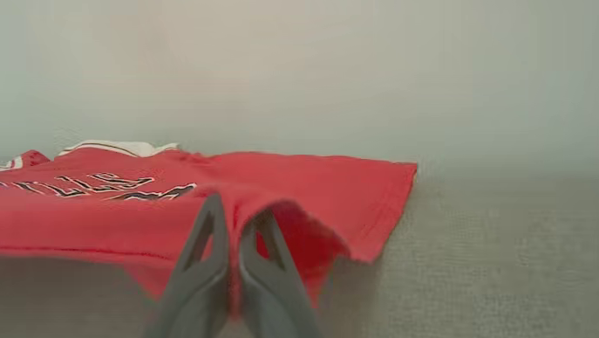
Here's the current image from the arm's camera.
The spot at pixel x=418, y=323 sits 24.5 cm from the camera.
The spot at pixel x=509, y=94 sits 44.1 cm from the camera.
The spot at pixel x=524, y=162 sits 47.1 cm from the camera.
